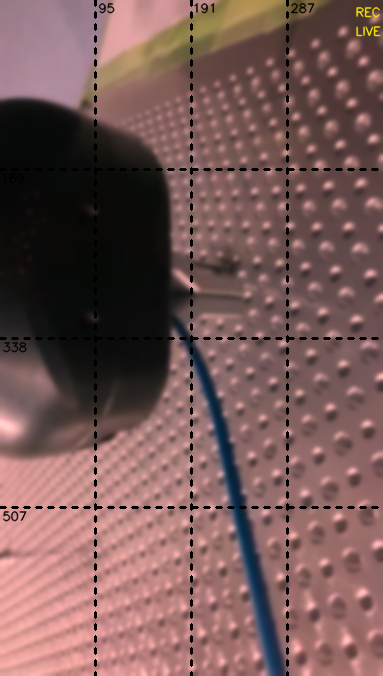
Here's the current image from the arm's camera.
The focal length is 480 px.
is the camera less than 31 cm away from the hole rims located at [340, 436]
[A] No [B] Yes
[B] Yes
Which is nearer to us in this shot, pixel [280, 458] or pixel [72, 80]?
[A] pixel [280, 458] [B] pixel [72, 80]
[A] pixel [280, 458]
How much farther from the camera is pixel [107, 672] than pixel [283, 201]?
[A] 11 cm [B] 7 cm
[B] 7 cm
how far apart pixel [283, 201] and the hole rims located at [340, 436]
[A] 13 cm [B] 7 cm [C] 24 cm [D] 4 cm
[A] 13 cm
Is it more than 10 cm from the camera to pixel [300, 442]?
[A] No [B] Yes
[B] Yes
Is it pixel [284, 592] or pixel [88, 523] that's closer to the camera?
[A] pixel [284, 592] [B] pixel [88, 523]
[A] pixel [284, 592]
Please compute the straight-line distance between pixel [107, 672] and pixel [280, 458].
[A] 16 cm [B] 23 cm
[B] 23 cm
